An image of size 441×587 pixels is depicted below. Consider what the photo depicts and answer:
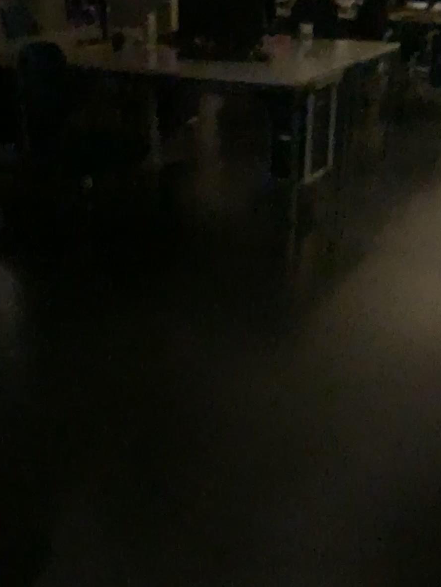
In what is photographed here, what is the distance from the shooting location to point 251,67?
4385 mm

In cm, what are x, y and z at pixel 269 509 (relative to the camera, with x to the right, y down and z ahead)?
(13, 57, 208)

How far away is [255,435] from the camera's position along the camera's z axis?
241cm

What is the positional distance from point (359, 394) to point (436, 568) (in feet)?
2.67

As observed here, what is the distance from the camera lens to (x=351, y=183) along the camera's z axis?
476 centimetres

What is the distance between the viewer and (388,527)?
2.01 metres

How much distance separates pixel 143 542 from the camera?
1.96m

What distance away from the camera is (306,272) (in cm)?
358

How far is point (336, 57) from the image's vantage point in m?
4.59

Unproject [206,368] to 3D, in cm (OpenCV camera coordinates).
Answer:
(-5, 26, 279)

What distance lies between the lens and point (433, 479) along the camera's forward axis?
7.19 ft

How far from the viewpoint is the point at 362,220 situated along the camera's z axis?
4.19 meters

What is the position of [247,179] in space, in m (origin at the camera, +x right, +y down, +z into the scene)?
(0.16, -0.69, 4.89)
